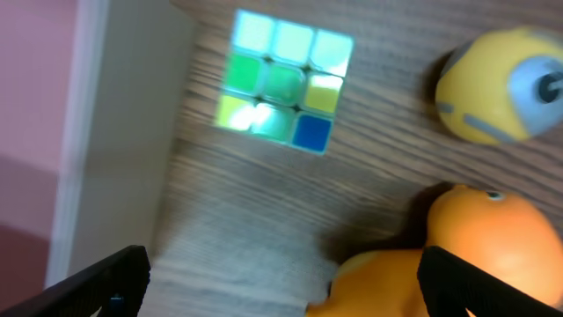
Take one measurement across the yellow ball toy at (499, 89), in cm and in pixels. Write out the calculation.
Physical span ≈ 5.3 cm
Opposite edges: (499, 31), (499, 143)
Span in the image = 143 − 31 = 112 px
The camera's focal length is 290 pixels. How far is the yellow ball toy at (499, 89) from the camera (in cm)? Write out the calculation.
Depth = focal length × physical span ÷ span in the image = 290 × 5.3 ÷ 112 = 13.7 cm
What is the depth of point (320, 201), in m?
0.20
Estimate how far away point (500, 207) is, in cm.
14.4
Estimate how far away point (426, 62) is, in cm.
17.7
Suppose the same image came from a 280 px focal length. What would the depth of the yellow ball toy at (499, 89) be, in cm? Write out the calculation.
Depth = focal length × physical span ÷ span in the image = 280 × 5.3 ÷ 112 = 13.2 cm
